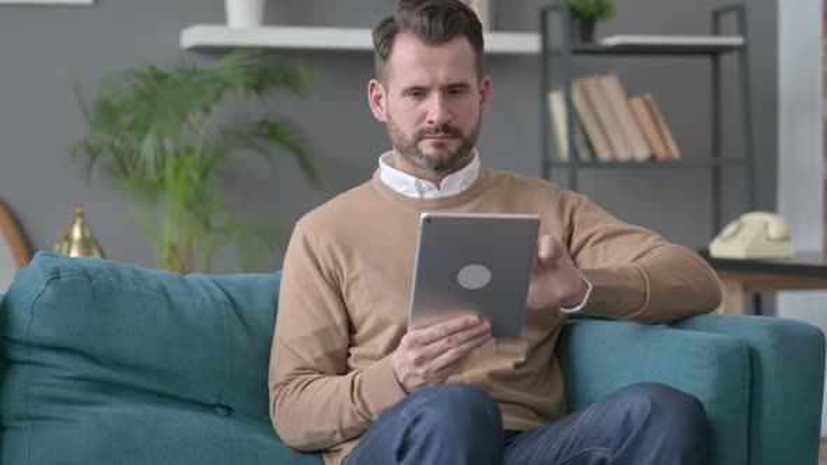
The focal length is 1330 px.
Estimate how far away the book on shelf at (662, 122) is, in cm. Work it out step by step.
Edge pixels: (648, 93), (677, 159)
Physical size parallel to the image plane ≈ 22.5 cm
Size in pixels = sqrt((677 - 648)^2 + (159 - 93)^2) = 72 px
Depth = focal length * physical size / size in pixels = 1330 * 22.5 / 72 = 415.6 cm
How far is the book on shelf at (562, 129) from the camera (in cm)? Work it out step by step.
Edge pixels: (553, 90), (566, 160)
Physical size parallel to the image plane ≈ 22.5 cm
Size in pixels = sqrt((566 - 553)^2 + (160 - 90)^2) = 71 px
Depth = focal length * physical size / size in pixels = 1330 * 22.5 / 71 = 421.5 cm
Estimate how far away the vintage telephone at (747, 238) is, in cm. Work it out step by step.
Edge pixels: (708, 246), (795, 245)
Physical size parallel to the image plane ≈ 23.3 cm
Size in pixels = sqrt((795 - 708)^2 + (246 - 245)^2) = 87 px
Depth = focal length * physical size / size in pixels = 1330 * 23.3 / 87 = 356.2 cm
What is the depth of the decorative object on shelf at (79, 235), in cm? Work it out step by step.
Edge pixels: (79, 205), (79, 257)
Physical size parallel to the image plane ≈ 12.5 cm
Size in pixels = 257 - 205 = 52 px
Depth = focal length * physical size / size in pixels = 1330 * 12.5 / 52 = 319.7 cm
